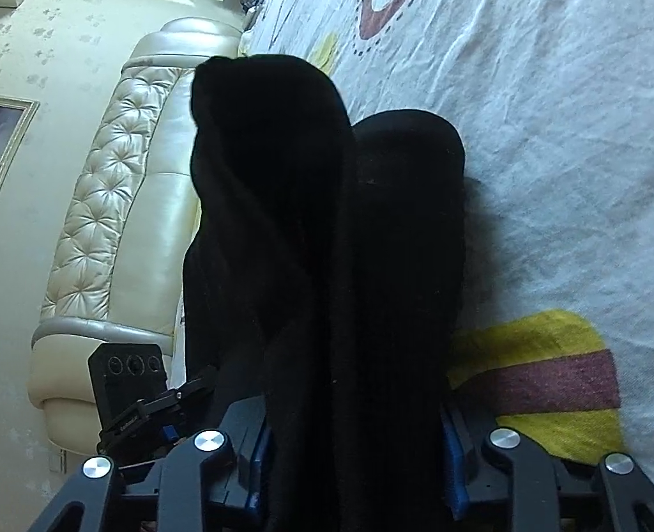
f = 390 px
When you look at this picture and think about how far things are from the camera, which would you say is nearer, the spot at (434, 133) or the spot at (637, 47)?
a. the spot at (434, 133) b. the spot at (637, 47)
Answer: b.
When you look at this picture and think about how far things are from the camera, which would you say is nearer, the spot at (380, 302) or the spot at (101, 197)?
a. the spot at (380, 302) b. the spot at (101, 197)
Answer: a.
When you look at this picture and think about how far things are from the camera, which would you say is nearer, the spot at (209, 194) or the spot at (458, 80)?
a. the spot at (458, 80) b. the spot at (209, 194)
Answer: b.
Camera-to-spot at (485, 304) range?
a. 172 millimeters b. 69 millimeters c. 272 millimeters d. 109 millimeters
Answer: d.
